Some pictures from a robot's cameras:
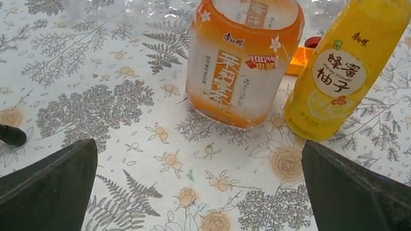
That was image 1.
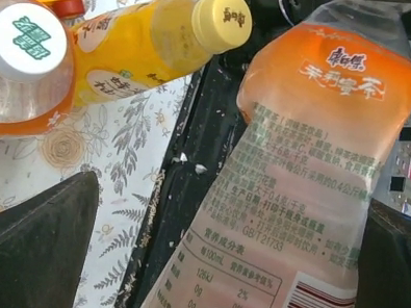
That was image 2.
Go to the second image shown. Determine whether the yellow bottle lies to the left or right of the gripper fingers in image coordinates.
left
